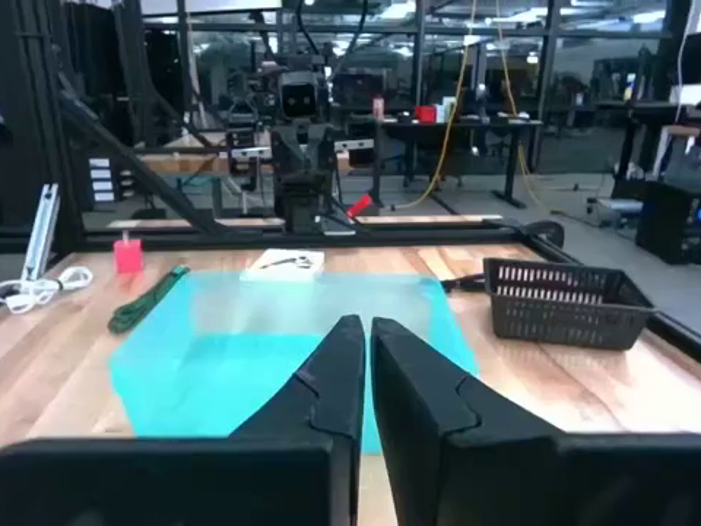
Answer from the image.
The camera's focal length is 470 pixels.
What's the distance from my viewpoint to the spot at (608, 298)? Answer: 54.0 cm, roughly.
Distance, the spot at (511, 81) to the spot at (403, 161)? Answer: My estimate is 128.1 cm.
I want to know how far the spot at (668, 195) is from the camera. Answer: Looks like 317.9 cm.
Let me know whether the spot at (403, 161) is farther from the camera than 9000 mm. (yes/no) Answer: no
